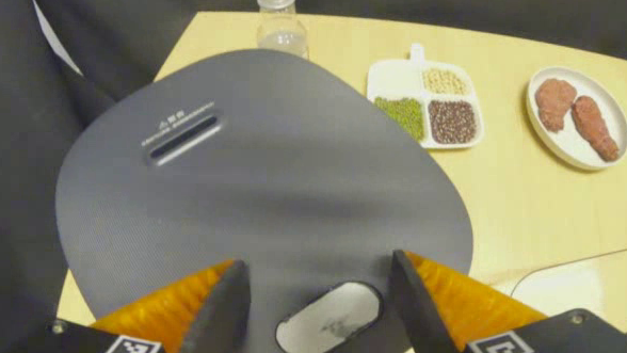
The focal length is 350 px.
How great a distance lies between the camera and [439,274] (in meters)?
0.137

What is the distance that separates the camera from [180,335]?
0.096m

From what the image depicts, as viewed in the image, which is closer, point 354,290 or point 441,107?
point 354,290

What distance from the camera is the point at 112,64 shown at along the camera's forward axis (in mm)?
756

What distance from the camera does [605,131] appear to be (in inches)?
16.44

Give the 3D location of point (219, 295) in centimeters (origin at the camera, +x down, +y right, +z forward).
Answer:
(5.5, -3.7, 12.5)

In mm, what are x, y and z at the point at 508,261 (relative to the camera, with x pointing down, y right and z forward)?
(134, 240, 369)

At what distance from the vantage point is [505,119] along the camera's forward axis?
0.471 m

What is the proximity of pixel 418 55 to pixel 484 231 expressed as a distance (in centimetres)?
34.7

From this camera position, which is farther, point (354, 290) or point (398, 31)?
point (398, 31)

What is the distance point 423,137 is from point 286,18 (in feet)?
0.843

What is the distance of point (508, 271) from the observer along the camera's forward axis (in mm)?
362

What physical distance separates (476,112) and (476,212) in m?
0.175

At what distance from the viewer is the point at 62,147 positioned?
70.2 centimetres

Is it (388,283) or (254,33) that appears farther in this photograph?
(254,33)

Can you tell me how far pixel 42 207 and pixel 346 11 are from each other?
904 millimetres

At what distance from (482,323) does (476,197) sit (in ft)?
1.180

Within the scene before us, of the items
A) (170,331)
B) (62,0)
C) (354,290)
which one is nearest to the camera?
(170,331)

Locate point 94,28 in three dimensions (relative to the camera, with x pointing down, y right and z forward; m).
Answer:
(-0.380, -0.549, 0.634)

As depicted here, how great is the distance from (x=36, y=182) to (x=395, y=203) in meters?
0.859

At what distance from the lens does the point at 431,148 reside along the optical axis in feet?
1.482

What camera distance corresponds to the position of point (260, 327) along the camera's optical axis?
0.168m

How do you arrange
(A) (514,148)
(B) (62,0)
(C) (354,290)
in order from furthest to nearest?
(B) (62,0), (A) (514,148), (C) (354,290)
